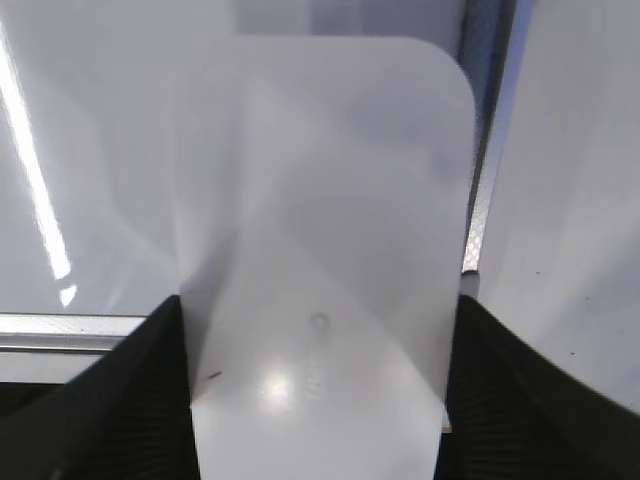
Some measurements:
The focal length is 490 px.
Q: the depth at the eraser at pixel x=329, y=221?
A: It's roughly 3.9 inches from the lens.
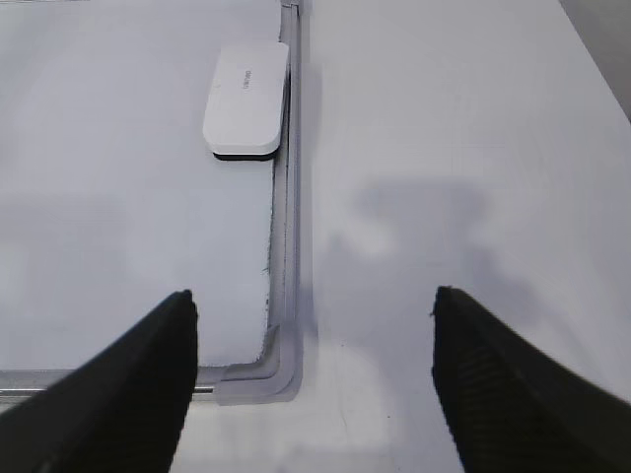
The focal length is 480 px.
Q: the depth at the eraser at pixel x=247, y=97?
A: It's roughly 15.8 inches from the lens.
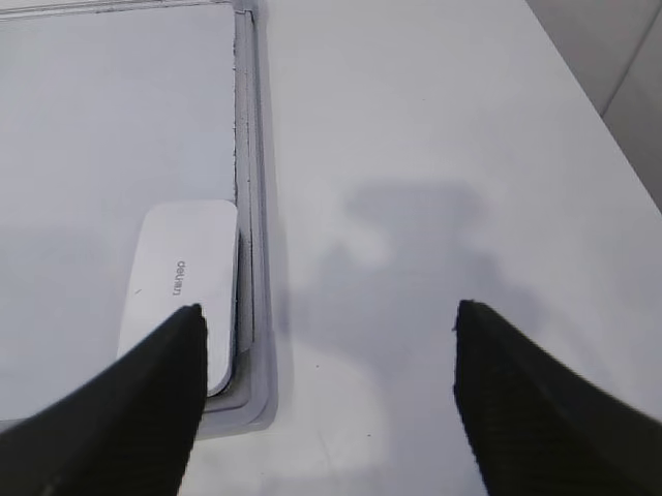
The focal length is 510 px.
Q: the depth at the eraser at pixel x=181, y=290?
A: It's roughly 11.7 inches from the lens.
